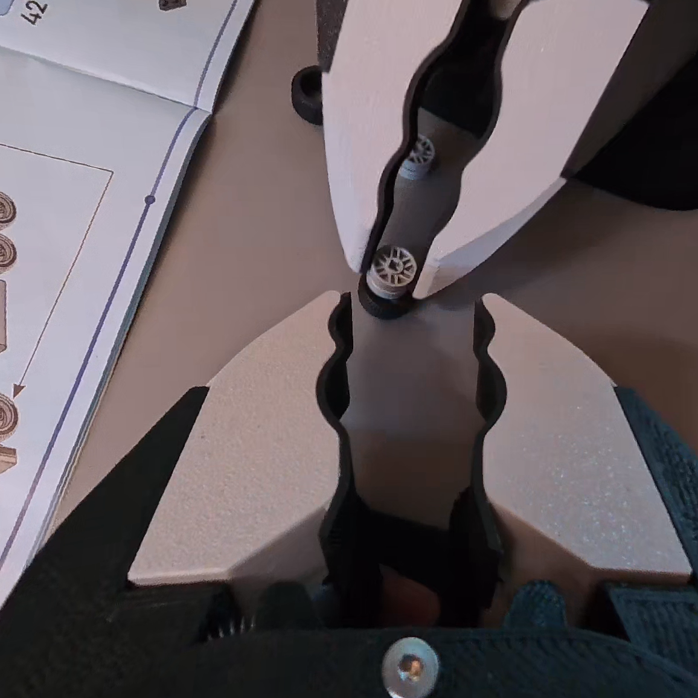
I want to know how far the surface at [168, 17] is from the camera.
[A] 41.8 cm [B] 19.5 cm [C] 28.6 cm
B
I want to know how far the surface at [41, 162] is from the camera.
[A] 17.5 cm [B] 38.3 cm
A
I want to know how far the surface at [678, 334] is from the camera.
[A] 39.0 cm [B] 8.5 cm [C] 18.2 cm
C
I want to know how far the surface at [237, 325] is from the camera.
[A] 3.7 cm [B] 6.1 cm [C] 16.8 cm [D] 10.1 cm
C
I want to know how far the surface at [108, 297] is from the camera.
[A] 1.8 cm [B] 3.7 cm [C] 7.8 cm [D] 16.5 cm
D
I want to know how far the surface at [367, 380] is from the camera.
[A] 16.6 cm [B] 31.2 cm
A
